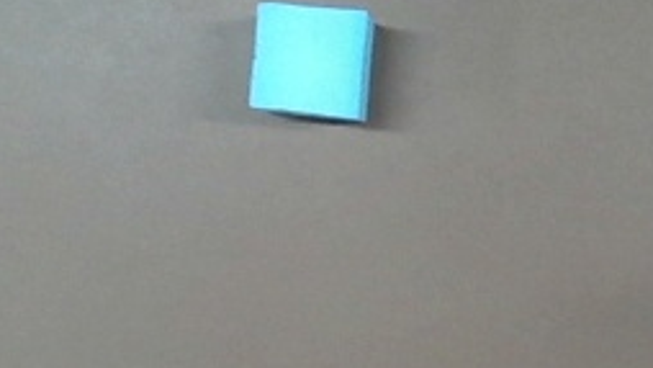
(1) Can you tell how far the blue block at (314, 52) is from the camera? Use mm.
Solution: 548 millimetres.
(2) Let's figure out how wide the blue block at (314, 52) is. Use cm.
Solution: 6.2 centimetres.
